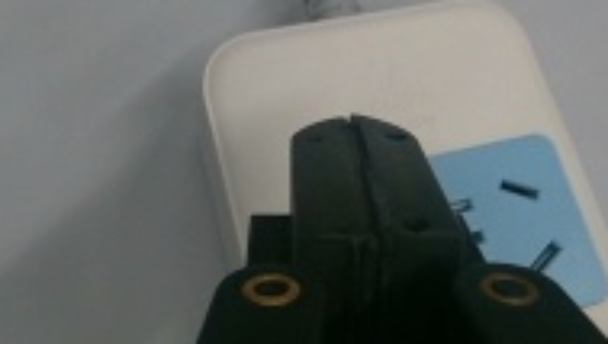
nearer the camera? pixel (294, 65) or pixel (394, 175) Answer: pixel (394, 175)
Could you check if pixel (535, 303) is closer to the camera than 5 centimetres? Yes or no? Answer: no
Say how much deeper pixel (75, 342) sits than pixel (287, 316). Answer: roughly 7.4 centimetres
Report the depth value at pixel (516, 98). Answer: roughly 14.2 centimetres
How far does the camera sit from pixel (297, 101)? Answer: roughly 13.6 centimetres
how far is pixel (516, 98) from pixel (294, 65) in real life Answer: roughly 4.6 centimetres
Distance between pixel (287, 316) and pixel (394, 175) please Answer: roughly 2.7 centimetres
